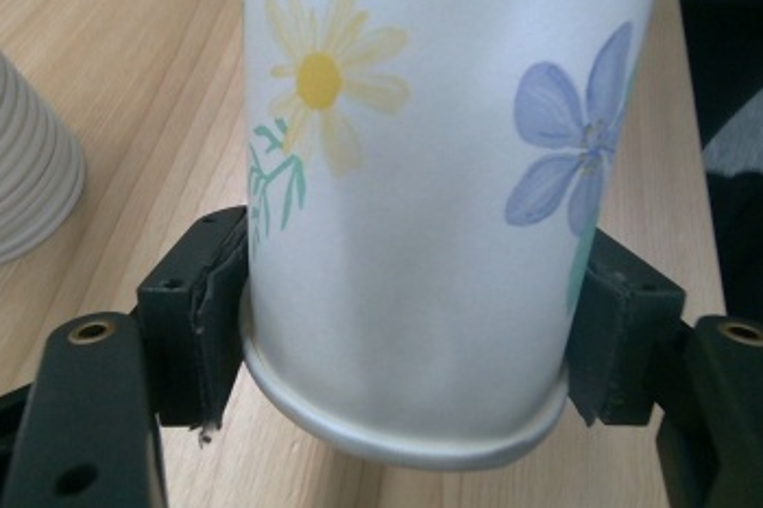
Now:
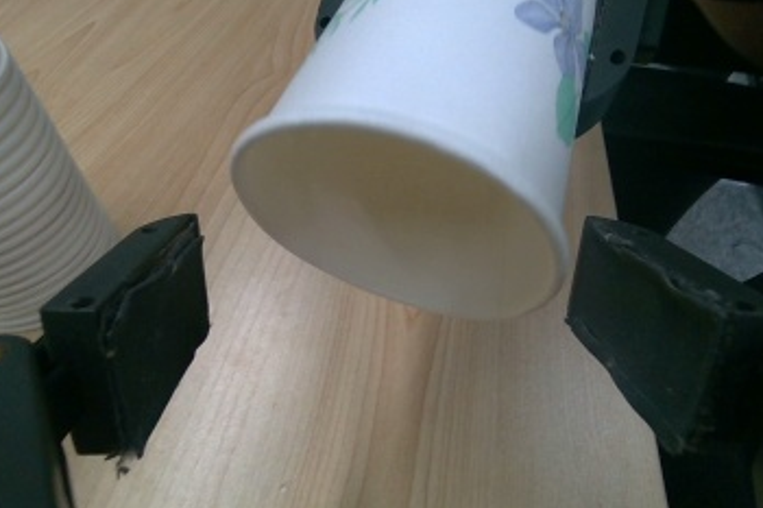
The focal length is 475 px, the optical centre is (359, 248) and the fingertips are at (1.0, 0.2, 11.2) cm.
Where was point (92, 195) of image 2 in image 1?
[43, 102]
